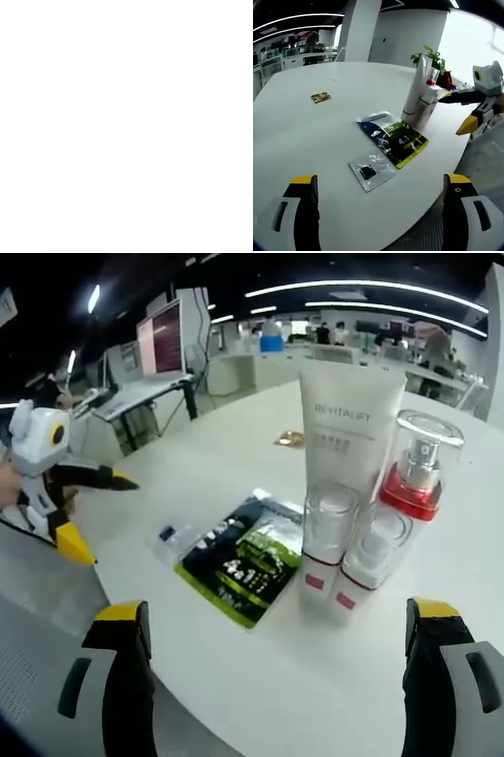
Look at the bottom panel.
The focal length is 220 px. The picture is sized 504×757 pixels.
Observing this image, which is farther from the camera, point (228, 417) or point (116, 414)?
point (228, 417)

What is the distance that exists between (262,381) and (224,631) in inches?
122.55

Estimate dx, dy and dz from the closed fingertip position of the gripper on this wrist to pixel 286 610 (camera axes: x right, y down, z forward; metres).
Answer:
(0.004, 0.042, 0.063)

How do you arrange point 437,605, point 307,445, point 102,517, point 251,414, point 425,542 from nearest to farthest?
point 437,605, point 307,445, point 425,542, point 102,517, point 251,414

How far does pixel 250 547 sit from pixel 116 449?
6.040 ft

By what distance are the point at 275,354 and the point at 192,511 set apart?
9.044ft

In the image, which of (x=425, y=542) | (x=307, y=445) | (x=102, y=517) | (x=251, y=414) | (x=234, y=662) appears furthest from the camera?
(x=251, y=414)

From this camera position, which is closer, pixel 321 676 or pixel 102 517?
pixel 321 676

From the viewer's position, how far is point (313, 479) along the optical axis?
0.142 metres

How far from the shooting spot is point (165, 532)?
288 millimetres

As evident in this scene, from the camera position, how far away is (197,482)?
36.5 centimetres

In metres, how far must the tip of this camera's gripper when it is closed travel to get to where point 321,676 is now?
0.090

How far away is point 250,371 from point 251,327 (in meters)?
2.297

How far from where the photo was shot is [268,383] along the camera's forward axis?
266.3cm

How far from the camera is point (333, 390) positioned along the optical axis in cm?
10.2

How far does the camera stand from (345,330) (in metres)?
3.724

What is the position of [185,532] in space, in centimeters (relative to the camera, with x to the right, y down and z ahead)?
(-8.8, 3.6, 28.3)

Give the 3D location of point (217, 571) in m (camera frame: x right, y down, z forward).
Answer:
(-0.039, 0.070, 0.231)

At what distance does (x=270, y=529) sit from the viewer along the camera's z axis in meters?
0.262

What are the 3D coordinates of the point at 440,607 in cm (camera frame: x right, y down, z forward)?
(8.5, 4.8, 6.7)

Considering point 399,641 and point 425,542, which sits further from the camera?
point 425,542

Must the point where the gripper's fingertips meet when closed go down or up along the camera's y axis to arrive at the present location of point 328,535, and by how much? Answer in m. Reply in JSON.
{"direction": "up", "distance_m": 0.040}

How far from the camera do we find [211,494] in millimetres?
334

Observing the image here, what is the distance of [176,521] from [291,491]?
0.168 metres

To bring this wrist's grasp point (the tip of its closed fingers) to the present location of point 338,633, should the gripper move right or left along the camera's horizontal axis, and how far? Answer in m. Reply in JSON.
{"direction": "right", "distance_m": 0.048}

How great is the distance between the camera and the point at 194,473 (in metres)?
0.388

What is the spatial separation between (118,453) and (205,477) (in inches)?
66.07
